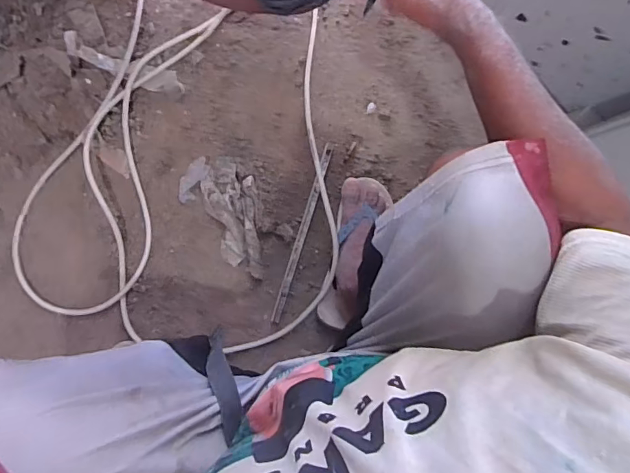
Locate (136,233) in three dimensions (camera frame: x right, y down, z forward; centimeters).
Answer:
(-29.9, -0.5, 75.9)

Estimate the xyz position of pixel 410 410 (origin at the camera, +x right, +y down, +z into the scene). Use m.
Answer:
(0.057, 0.103, 0.272)

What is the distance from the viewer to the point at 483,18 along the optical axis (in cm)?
40.1

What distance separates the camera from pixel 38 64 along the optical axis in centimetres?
69.4

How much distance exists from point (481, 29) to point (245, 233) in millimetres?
476

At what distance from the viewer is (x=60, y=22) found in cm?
72.7

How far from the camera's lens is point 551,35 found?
708mm

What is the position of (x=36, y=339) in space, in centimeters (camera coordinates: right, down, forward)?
(-45.6, 16.9, 74.0)

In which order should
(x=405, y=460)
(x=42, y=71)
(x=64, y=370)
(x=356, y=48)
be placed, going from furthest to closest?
(x=356, y=48) → (x=42, y=71) → (x=64, y=370) → (x=405, y=460)

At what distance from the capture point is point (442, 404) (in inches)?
10.34

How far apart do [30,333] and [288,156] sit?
0.516 m

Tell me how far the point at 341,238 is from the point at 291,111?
0.776 feet

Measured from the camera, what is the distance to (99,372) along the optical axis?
42.0 centimetres

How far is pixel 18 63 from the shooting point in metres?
0.693

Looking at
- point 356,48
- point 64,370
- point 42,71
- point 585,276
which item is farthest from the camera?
point 356,48

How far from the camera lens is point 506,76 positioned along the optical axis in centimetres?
39.8

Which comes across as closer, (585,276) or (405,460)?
(405,460)

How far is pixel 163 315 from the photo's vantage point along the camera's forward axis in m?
0.762

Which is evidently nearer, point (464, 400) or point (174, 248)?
point (464, 400)

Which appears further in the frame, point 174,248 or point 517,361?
point 174,248

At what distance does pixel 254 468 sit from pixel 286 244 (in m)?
0.490

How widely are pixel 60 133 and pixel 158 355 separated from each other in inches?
17.86

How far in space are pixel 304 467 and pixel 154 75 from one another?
0.674 m
